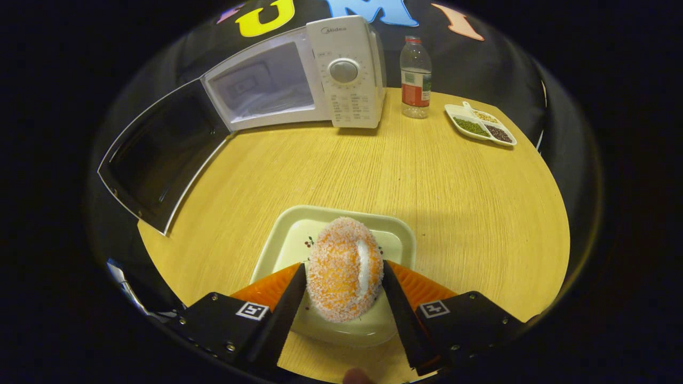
Checking the spot at pixel <221, 193> against the spot at pixel <333, 284>, the farther from the camera turns out to be the spot at pixel <221, 193>.
Out of the spot at pixel <324, 72> and the spot at pixel <474, 269>, closest to the camera is the spot at pixel <474, 269>.
The vector from the spot at pixel <474, 269> to the spot at pixel <221, 193> has a length of 37.8 cm.
Between the spot at pixel <229, 157> and the spot at pixel <354, 242>, the object deeper in the scene is the spot at pixel <229, 157>.
